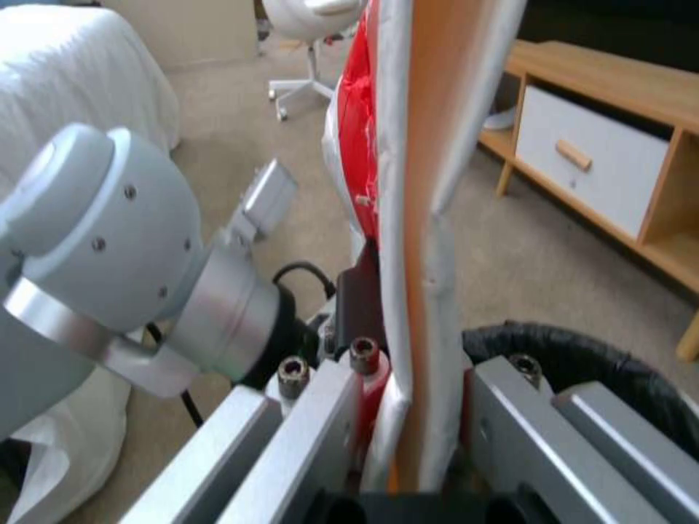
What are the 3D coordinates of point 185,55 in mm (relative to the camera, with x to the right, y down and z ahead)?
(-1549, -1479, 3327)

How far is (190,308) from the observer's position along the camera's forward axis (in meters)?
0.23

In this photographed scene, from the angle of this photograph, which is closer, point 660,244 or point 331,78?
point 660,244

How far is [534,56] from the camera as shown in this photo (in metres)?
1.24

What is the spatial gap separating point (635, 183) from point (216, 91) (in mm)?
2653

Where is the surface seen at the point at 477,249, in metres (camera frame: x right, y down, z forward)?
(0.418, -0.039, 1.169)

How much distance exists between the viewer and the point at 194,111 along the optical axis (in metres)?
2.37

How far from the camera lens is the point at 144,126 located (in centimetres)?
140.3

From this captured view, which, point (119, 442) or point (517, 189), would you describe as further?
point (517, 189)

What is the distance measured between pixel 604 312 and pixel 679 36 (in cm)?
67.1

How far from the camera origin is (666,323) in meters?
0.92

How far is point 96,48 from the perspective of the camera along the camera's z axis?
3.700 ft

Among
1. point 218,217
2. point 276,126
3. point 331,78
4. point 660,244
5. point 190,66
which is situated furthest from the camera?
point 190,66

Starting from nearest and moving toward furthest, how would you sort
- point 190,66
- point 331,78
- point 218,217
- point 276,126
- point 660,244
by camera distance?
1. point 660,244
2. point 218,217
3. point 276,126
4. point 331,78
5. point 190,66

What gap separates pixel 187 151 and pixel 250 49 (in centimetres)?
208.4

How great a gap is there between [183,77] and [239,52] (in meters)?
0.70

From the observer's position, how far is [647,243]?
0.87 meters

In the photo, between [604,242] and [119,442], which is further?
[604,242]

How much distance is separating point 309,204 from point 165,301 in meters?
1.22

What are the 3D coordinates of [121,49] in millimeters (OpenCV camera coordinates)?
(-866, -612, 1337)

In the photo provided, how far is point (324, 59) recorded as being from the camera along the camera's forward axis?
3.14 meters

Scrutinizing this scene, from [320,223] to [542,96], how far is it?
79.2cm

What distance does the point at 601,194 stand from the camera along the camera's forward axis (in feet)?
3.13
